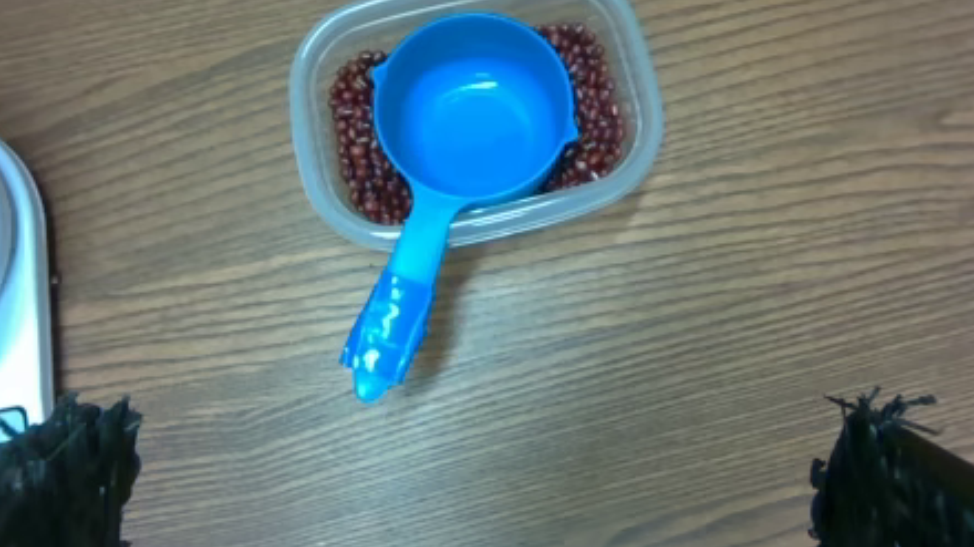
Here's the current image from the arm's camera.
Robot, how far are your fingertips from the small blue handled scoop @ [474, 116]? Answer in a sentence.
The Euclidean distance from the gripper fingertips to the small blue handled scoop @ [474, 116] is 0.278 meters.
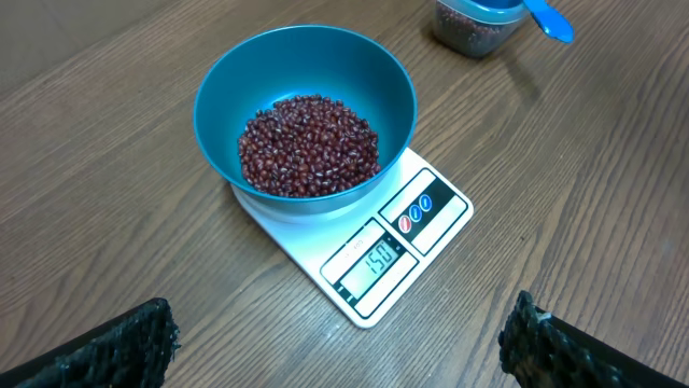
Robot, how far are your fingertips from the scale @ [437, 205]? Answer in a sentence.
The Euclidean distance from the gripper fingertips to the scale @ [437, 205] is 0.240 meters.
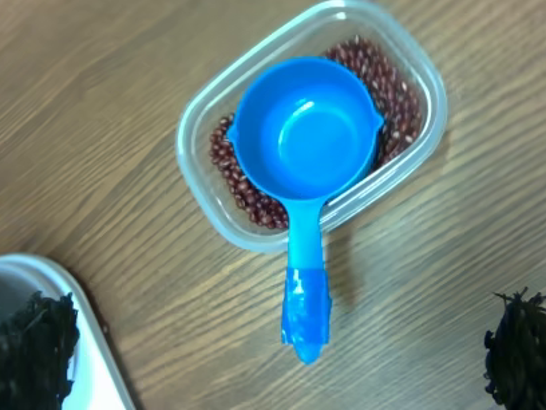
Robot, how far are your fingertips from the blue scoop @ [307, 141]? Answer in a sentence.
The Euclidean distance from the gripper fingertips to the blue scoop @ [307, 141] is 0.217 meters.
